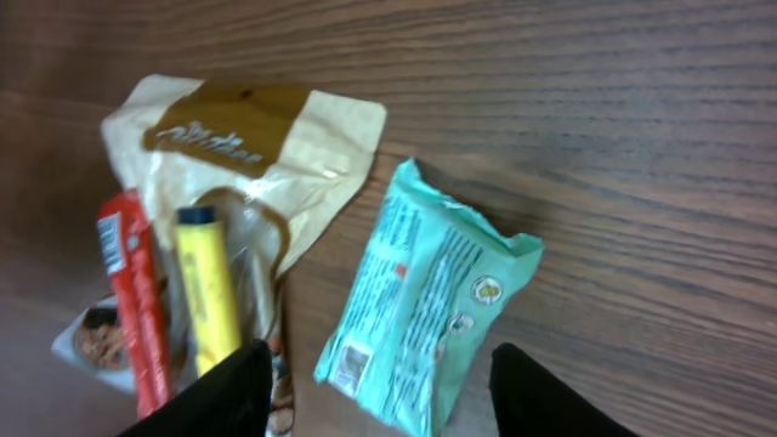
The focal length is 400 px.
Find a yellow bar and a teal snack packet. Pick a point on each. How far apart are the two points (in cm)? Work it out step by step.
Yellow bar: at (208, 285), depth ≈ 18.8 cm
Teal snack packet: at (419, 305), depth ≈ 17.3 cm
Gap in the image plane ≈ 10.0 cm
Depth gap = 18.8 - 17.3 = 1.5 cm
Straight-line distance = √(gap in the image plane² + depth gap²) = √(10.0² + 1.5²) = 10.1 cm
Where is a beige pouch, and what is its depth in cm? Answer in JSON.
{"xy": [244, 135], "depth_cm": 19.9}
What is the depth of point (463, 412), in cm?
19.9
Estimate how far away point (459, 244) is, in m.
0.16
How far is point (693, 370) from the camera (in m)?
0.16
